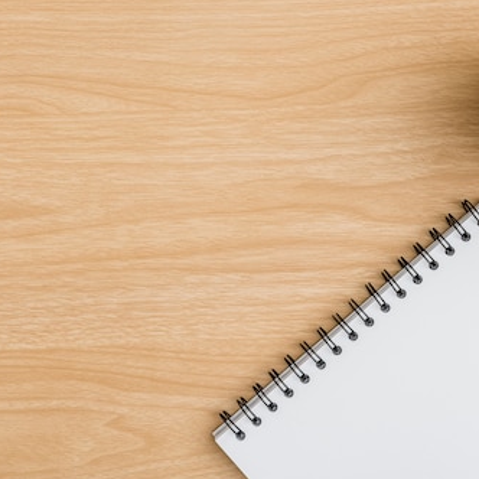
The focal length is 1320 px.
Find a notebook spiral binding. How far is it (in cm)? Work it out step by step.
Pixel: (344, 326)
Edge pixels: (231, 430), (476, 211)
Span in pixels = sqrt((476 - 231)^2 + (430 - 211)^2) = 329 px
Actual span: about 17.8 cm
Depth = focal length * actual span / span in pixels = 1320 * 17.8 / 329 = 71.4 cm
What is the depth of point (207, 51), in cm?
72.0
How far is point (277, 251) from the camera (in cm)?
71.9
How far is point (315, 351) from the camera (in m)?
0.714
